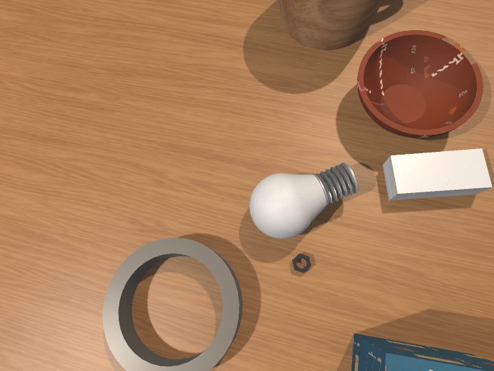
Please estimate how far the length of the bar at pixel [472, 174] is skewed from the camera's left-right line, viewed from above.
3°
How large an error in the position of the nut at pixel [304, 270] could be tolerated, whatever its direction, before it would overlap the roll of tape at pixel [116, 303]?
0.044 m
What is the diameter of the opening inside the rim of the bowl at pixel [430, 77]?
0.083 m
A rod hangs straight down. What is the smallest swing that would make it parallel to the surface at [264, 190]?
54°
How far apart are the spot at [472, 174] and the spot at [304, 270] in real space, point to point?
0.144 m
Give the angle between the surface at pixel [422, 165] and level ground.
0°
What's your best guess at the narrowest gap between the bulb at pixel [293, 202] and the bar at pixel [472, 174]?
0.030 m
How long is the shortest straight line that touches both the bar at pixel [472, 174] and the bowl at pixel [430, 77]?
0.011 m
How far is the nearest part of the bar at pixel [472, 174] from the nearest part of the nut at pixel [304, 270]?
0.080 m
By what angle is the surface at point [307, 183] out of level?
28°
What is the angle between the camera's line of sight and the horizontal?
73°
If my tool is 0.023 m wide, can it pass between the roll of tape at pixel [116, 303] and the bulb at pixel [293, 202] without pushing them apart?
yes
